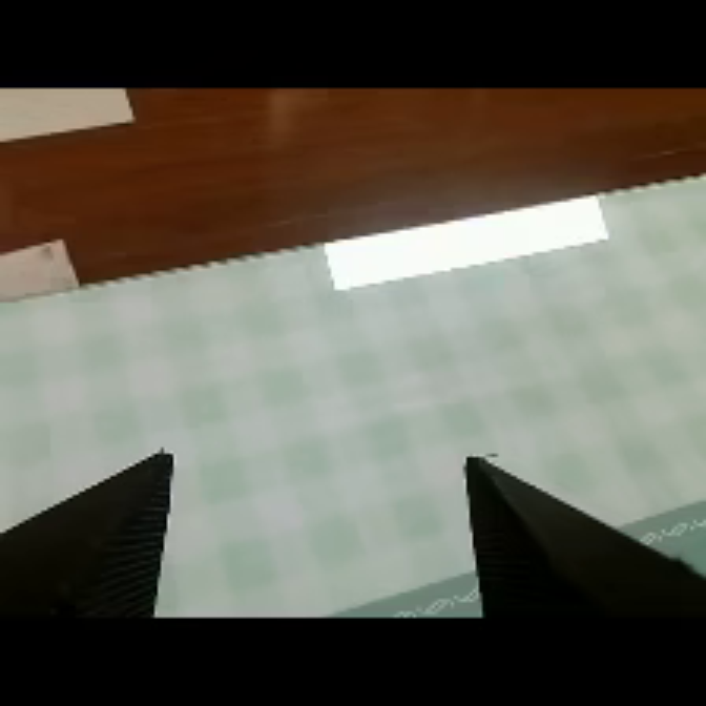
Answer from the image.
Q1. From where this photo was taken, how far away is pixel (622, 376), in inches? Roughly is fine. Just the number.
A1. 30

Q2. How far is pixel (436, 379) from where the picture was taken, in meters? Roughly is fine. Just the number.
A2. 0.74

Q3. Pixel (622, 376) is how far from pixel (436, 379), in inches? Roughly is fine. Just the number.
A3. 8

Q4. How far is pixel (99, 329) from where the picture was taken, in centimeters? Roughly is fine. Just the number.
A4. 72

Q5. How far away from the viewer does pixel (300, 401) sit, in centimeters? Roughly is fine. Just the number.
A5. 71

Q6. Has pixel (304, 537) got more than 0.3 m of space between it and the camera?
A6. Yep.

